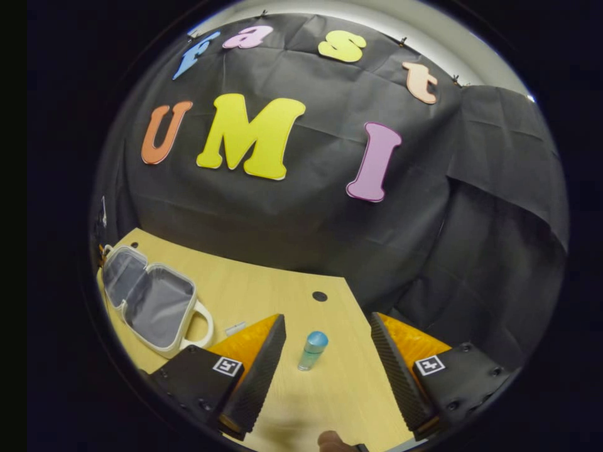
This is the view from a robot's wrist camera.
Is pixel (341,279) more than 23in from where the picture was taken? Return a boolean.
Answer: true
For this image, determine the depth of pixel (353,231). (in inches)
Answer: 31.1in
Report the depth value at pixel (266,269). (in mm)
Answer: 793mm
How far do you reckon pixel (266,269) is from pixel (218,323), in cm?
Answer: 36.1cm
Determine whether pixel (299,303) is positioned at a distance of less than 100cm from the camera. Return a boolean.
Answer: true
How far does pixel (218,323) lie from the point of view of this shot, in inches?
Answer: 17.9in
